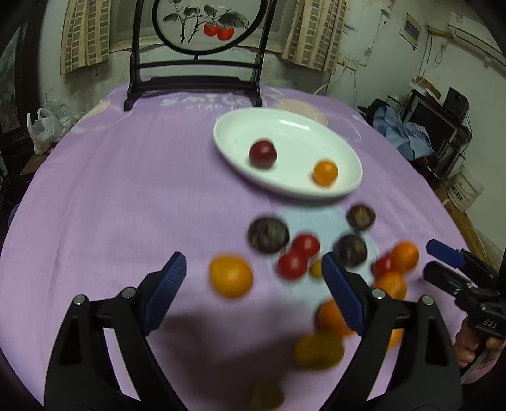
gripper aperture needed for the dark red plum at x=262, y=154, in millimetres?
I'd say 37 mm.
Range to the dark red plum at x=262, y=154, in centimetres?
Approximately 24.5 cm.
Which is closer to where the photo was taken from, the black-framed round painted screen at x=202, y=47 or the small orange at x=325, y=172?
The small orange is in front.
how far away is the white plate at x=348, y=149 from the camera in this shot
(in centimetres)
Somewhere near 32.6 cm.
